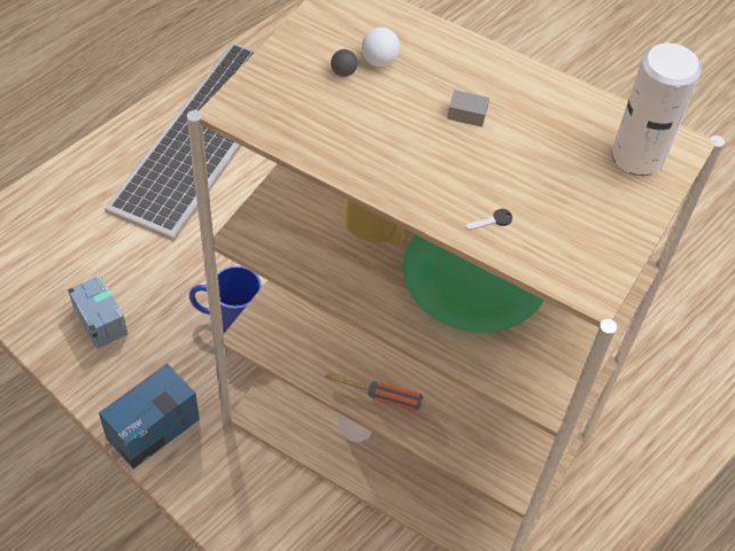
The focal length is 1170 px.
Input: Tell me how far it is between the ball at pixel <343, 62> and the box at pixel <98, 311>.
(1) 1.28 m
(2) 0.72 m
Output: (2)
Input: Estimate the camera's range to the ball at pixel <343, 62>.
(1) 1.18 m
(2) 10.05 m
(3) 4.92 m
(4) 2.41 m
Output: (1)
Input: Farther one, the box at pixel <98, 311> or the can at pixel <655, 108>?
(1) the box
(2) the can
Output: (1)
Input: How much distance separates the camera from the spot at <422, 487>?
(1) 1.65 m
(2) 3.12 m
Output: (1)
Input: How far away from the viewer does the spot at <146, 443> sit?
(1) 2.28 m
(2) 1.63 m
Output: (2)
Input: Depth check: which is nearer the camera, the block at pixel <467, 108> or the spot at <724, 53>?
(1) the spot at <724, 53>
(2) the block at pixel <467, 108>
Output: (2)
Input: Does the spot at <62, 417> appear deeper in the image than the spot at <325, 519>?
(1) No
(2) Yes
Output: (2)
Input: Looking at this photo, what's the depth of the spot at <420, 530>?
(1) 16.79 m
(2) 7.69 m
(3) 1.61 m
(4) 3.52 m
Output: (3)
